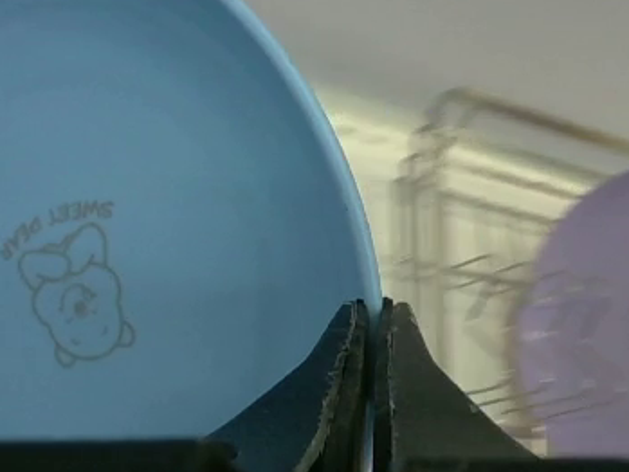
> Need depth of the plate at (58, 197) from the camera. Write numbers in words.
seventeen centimetres
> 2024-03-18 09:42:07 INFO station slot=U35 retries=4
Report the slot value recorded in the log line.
The slot recorded is U35.
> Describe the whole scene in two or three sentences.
A dark gripper holds the rim of a light blue plate printed with a line-drawn bear and the words "SWEET PEAR". Behind it, a blurry wire rack holds a round purple item, against a pale background.
> What's the distance from my viewpoint to the spot at (359, 136)? Write numbers in words.
fifty-three centimetres
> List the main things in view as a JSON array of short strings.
["light blue plate", "dark gripper jaws", "wire rack", "round purple item"]
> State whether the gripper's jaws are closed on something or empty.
The jaws are closed on the rim of the light blue plate.
